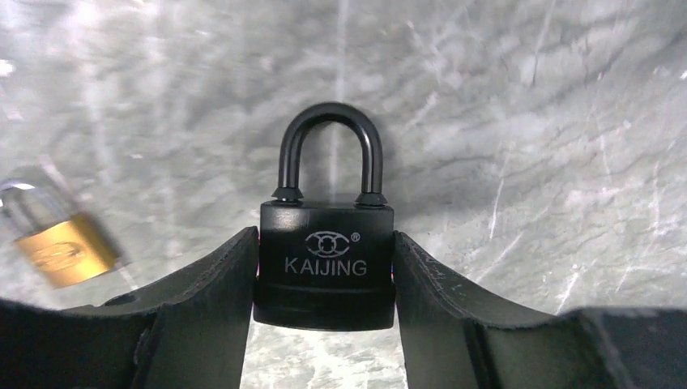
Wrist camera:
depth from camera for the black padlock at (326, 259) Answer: about 0.133 metres
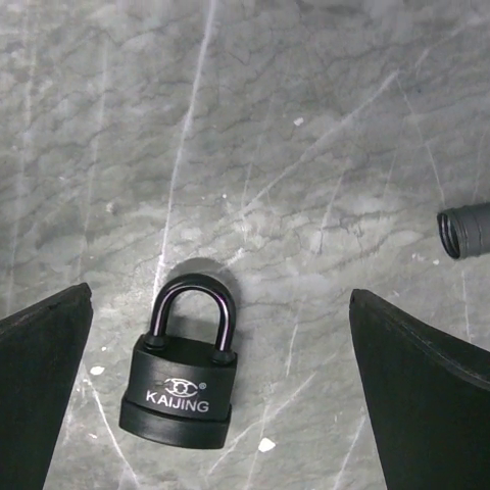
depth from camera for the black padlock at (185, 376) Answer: about 0.215 metres
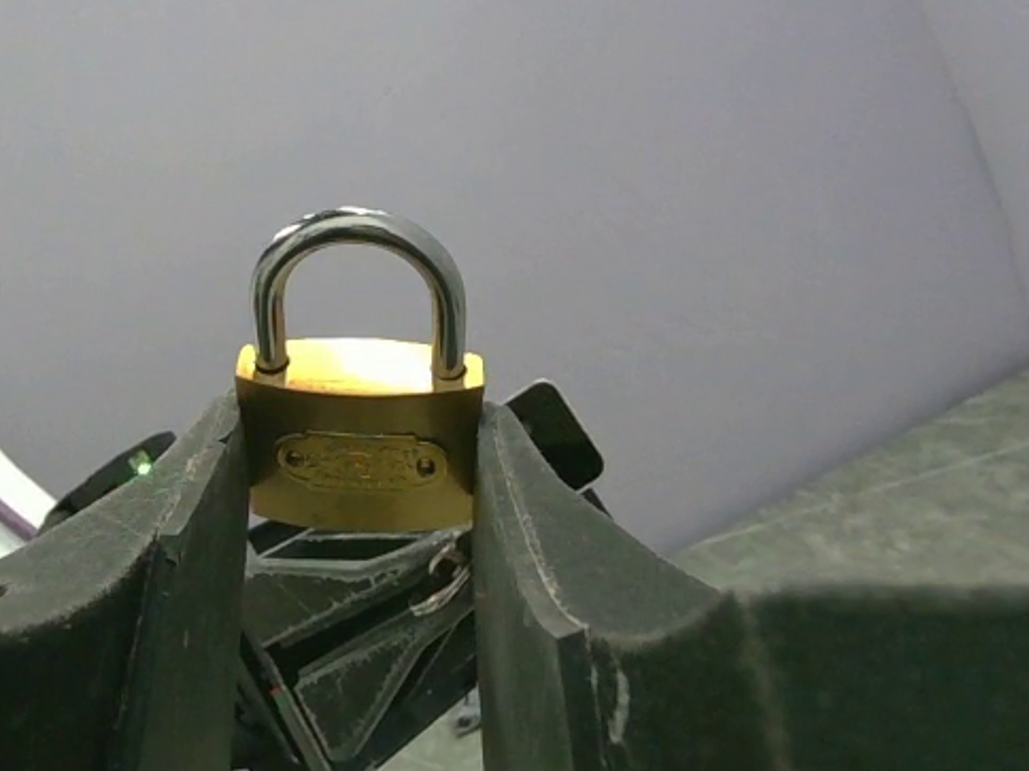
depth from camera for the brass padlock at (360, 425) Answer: about 0.134 metres
